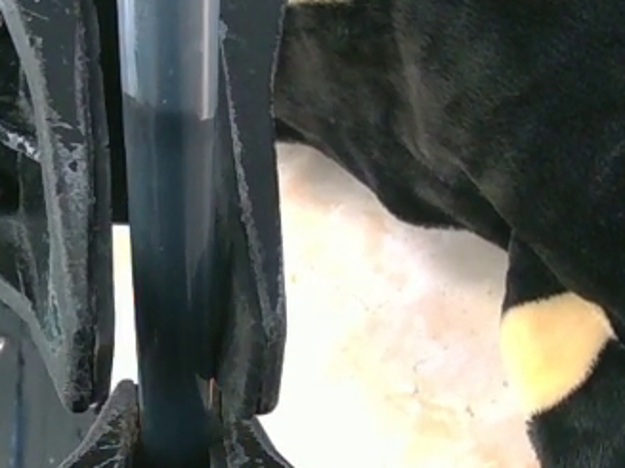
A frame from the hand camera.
which one closer to camera, the spot at pixel (25, 375) or the spot at pixel (616, 33)?
=> The spot at pixel (616, 33)
Checking: how far is the spot at pixel (425, 247) from my camera right now (cm)?
=> Approximately 41 centimeters
From the camera, how far is the spot at pixel (511, 163) (cm)?
=> Approximately 26 centimeters
How far from the camera would you say the spot at pixel (364, 398) is (cm)?
=> Approximately 38 centimeters
I'd like the distance from the camera to the spot at pixel (581, 81). I need it in cm.
=> Approximately 24 centimeters
Let me know the depth of the spot at pixel (570, 319). I need it in cm.
=> Approximately 30 centimeters
The spot at pixel (616, 33) and the spot at pixel (25, 375): distance (cm)?
=> Approximately 40 centimeters
What's the length of the vector from the spot at pixel (364, 398) to the spot at pixel (511, 163) (cm)?
=> Approximately 15 centimeters
